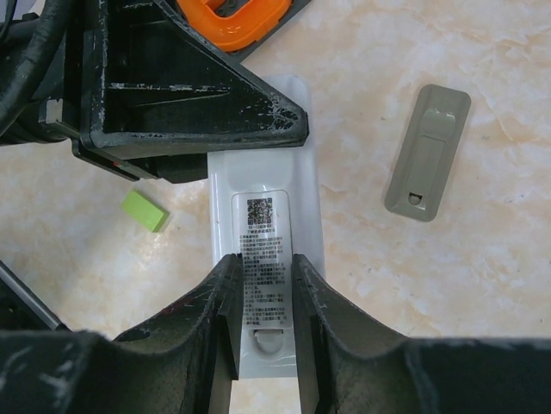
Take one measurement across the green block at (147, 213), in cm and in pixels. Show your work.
Real size ≈ 5.3 cm
Opposite edges: (125, 199), (163, 224)
Apparent size = sqrt((163 - 125)^2 + (224 - 199)^2) = 45 px
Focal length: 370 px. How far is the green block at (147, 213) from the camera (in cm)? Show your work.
Distance from the camera = focal length * real size / apparent size = 370 * 5.3 / 45 = 43.6 cm
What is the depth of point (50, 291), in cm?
43.6
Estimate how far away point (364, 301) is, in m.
0.372
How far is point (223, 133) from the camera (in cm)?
14.9
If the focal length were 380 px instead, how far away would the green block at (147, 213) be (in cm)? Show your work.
Distance from the camera = focal length * real size / apparent size = 380 * 5.3 / 45 = 44.8 cm
